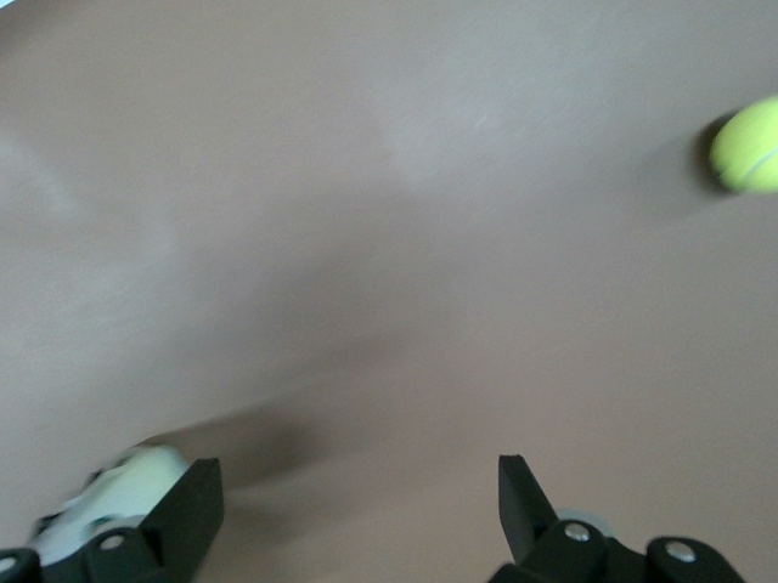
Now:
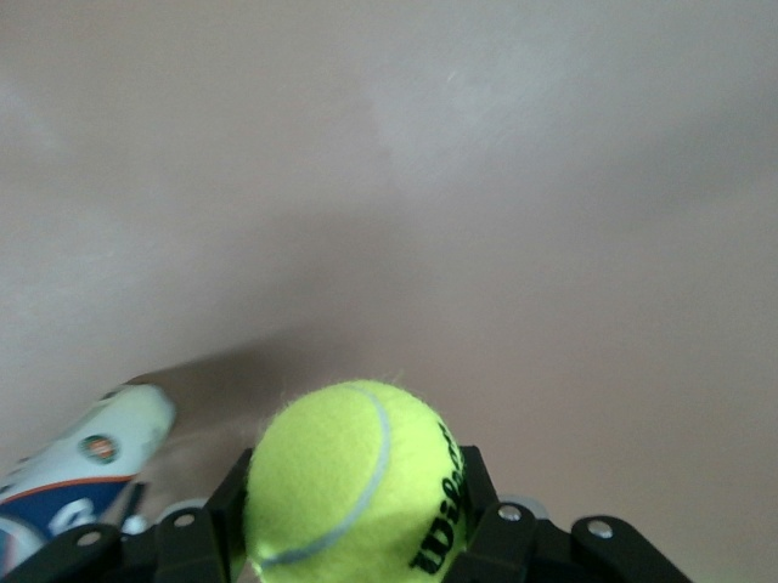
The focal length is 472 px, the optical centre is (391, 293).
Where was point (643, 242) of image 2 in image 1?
[704, 287]
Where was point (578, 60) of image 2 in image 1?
[628, 92]
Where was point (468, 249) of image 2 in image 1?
[508, 300]
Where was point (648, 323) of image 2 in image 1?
[710, 374]
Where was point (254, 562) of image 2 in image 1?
moved
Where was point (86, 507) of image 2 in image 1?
out of view
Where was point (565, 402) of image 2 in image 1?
[617, 459]
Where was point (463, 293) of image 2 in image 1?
[503, 346]
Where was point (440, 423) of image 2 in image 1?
moved
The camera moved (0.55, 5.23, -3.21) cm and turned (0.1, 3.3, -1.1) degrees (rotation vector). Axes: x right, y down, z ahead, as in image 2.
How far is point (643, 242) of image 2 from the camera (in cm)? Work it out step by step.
Match in image 1: (704, 287)
Lens distortion: small
With the camera's turn undone = (704, 287) rotated by (-0.1, -3.3, 1.1) degrees = (666, 294)
Disparity in y = 294 − 242 = 52 px
Pixels from centre = 294 − 293 = 1 px
Depth = (focal length × move down − pixels from centre × move ahead) / disparity = (472 × 5.23 − 1 × (-3.21)) / 52 = (2468.56 − (-3.21)) / 52 = 2471.77 / 52 = 47.5 cm
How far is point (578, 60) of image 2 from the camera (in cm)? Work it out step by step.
Match in image 1: (628, 92)
Lens distortion: small
With the camera's turn undone = (628, 92) rotated by (-0.1, -3.3, 1.1) degrees = (598, 103)
Disparity in y = 103 − 60 = 43 px
Pixels from centre = 103 − 293 = -190 px
Depth = (focal length × move down − pixels from centre × move ahead) / disparity = (472 × 5.23 − (-190) × (-3.21)) / 43 = (2468.56 − 609.9) / 43 = 1858.66 / 43 = 43.2 cm
